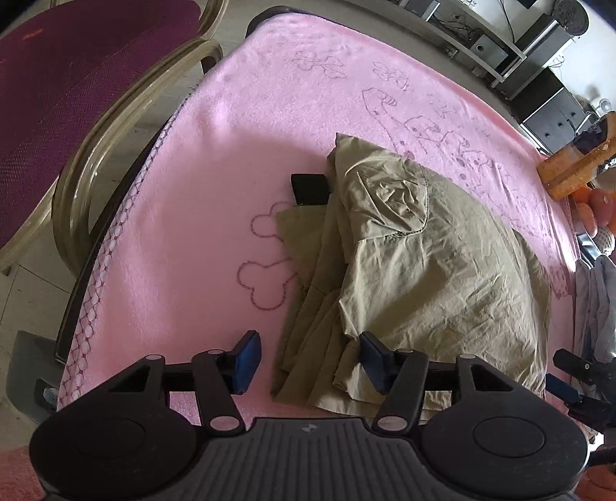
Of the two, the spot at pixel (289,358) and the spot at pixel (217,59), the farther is the spot at pixel (217,59).
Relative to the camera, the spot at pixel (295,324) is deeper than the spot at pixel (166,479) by 12.4 centimetres.
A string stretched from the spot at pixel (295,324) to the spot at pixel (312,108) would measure 19.9 centimetres.
